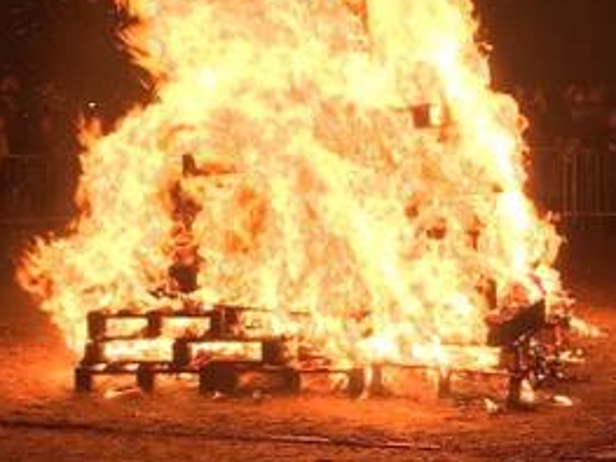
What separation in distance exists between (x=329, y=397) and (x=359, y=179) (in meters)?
1.51

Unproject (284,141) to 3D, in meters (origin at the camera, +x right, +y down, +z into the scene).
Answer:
(-0.15, -0.55, 9.88)

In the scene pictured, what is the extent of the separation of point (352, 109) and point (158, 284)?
175cm

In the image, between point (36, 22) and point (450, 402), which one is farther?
point (36, 22)

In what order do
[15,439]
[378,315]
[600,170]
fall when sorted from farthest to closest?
[600,170]
[378,315]
[15,439]

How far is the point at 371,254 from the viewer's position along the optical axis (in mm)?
9631

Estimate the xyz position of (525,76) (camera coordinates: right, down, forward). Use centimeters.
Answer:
(535, -379, 3877)

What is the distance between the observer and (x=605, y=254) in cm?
1644

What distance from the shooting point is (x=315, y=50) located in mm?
10191

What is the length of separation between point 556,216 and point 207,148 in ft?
28.5

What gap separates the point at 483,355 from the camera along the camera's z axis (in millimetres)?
8881

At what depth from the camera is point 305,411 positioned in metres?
8.60

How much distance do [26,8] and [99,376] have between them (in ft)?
62.3

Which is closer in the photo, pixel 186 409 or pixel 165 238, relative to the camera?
pixel 186 409

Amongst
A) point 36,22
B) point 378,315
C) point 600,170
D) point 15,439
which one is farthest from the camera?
point 36,22

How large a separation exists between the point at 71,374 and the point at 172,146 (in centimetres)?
166

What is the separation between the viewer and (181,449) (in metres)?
7.78

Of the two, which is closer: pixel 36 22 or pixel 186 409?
pixel 186 409

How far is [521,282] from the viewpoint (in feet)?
32.3

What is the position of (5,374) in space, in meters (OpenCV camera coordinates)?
(-1.84, 0.87, 9.78)

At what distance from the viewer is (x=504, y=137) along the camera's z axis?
1103 centimetres

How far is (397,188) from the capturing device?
9.85 meters

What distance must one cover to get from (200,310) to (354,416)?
158 cm
